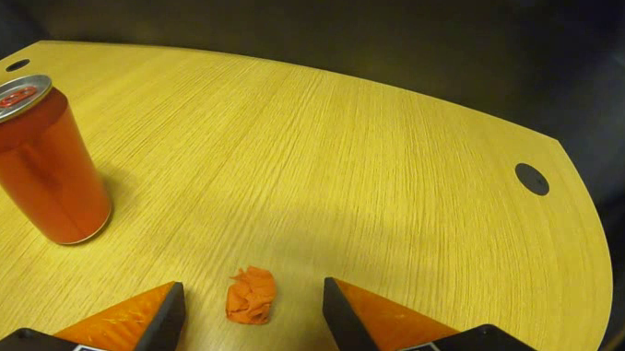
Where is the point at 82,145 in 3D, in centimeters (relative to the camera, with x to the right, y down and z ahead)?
(-13.0, -1.8, 13.0)

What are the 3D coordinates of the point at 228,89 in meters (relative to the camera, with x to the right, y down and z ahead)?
(-0.095, -0.112, 0.314)

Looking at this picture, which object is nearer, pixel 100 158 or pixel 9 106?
pixel 9 106

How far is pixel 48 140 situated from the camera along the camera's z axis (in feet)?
0.315

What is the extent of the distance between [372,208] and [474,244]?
95 mm

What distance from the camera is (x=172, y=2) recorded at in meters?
0.306

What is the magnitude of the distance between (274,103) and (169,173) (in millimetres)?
147

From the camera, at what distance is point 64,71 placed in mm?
302

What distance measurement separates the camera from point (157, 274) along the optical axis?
15.1 cm

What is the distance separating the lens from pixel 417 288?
0.574 ft

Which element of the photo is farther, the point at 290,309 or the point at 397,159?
the point at 397,159

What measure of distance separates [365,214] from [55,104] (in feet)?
0.699

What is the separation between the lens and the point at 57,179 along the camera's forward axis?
11.0 centimetres

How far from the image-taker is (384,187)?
9.43 inches

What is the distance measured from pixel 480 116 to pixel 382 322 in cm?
37.3

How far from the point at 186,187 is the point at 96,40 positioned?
17.95 inches

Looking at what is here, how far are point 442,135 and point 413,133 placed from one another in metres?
0.040

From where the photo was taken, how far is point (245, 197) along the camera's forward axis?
20.9cm

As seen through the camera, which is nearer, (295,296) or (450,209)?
(295,296)

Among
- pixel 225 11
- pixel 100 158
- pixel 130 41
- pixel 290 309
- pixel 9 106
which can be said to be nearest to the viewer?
pixel 9 106

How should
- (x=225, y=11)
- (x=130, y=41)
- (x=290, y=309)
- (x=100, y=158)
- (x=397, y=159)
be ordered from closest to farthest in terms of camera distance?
(x=290, y=309)
(x=100, y=158)
(x=397, y=159)
(x=225, y=11)
(x=130, y=41)

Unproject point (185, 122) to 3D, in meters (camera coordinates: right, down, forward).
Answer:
(-0.121, -0.058, 0.261)

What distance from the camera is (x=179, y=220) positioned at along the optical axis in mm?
183
